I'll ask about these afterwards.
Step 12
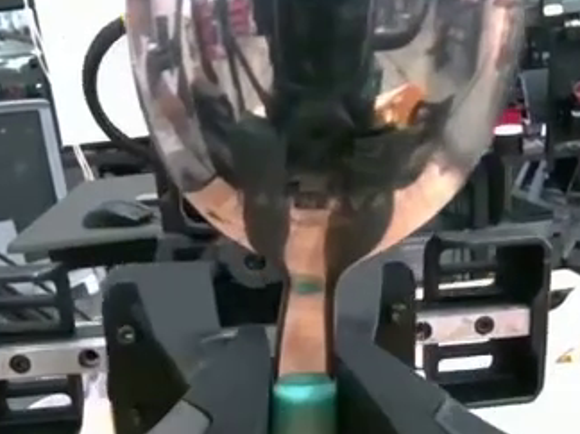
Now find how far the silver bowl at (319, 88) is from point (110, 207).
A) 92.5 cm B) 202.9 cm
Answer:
A) 92.5 cm
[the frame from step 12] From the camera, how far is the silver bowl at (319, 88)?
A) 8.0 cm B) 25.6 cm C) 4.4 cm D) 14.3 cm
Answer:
A) 8.0 cm
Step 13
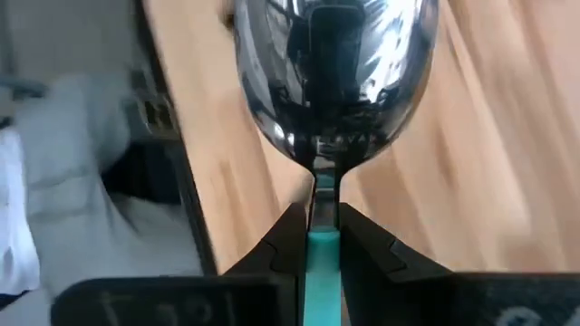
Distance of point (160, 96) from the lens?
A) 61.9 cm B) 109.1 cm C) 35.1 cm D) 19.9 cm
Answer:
C) 35.1 cm
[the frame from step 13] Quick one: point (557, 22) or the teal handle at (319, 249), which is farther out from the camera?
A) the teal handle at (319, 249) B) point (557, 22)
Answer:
B) point (557, 22)
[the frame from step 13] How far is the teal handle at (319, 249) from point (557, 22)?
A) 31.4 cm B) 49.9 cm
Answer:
A) 31.4 cm
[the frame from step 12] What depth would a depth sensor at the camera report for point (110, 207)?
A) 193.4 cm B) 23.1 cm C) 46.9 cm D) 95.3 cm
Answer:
D) 95.3 cm
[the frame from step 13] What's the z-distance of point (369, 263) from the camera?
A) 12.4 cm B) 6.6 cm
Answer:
B) 6.6 cm
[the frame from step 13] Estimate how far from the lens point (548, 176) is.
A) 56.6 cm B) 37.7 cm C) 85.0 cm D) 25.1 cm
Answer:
D) 25.1 cm
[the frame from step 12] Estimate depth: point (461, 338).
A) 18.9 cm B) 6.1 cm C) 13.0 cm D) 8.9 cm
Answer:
A) 18.9 cm
